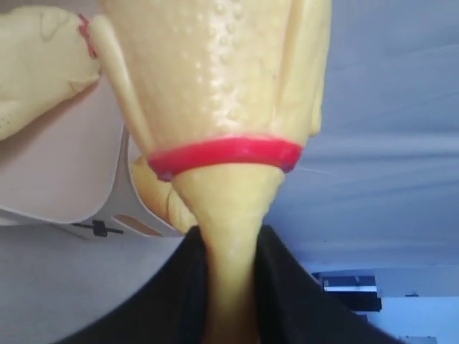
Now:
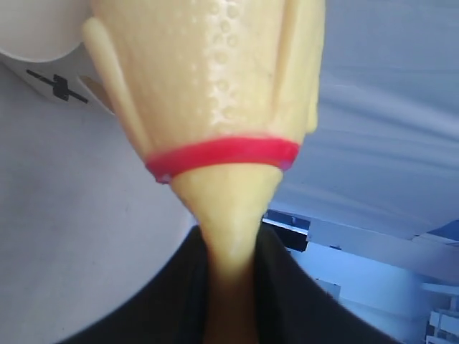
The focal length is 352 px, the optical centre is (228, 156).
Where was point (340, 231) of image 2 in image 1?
[408, 275]
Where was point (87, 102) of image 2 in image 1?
[122, 232]
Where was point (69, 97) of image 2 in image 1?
[108, 233]
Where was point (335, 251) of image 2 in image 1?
[412, 300]
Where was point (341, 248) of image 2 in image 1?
[417, 294]
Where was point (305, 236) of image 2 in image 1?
[376, 293]
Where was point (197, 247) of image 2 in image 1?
on the gripper
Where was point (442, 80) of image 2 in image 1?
[427, 106]
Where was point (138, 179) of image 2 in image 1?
hidden
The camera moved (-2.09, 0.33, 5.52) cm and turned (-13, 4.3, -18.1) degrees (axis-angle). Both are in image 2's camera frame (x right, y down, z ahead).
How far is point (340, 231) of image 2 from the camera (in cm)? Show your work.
Match in image 1: (408, 275)
Lens distortion: small
Without the rotation = (408, 275) rotated by (13, -4.3, 18.1) degrees = (337, 231)
Shift in x = 337 - 340 = -3 px, too small to triangulate
Depth ≈ 358.9 cm
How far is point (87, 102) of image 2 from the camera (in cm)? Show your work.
Match in image 1: (122, 232)
Lens distortion: small
Without the rotation = (122, 232) rotated by (13, -4.3, 18.1) degrees = (88, 112)
Shift in y = 112 - 102 = 10 px
Pixels from centre = 112 - 156 = -44 px
Depth = (focal length × move down - pixels from centre × move ahead) / shift = (352 × 0.33 - (-44) × 5.52) / 10 = (116.16 - (-242.88)) / 10 = 359.04 / 10 = 35.9 cm
